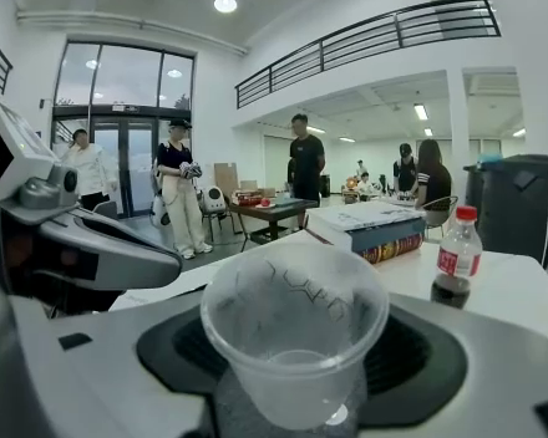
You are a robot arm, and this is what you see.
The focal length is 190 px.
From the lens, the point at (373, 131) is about 503 cm away.
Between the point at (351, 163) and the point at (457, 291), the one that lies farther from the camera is the point at (351, 163).
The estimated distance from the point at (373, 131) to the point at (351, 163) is 131 cm.
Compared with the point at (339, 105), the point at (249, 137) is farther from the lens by 236 cm.
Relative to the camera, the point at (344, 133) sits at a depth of 542 cm.
